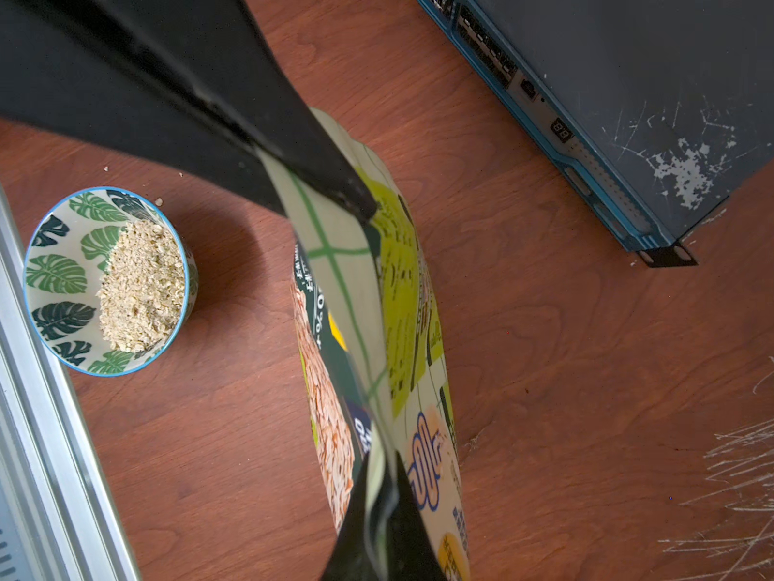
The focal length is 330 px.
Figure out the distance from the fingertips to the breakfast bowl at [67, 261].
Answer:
roughly 29.3 cm
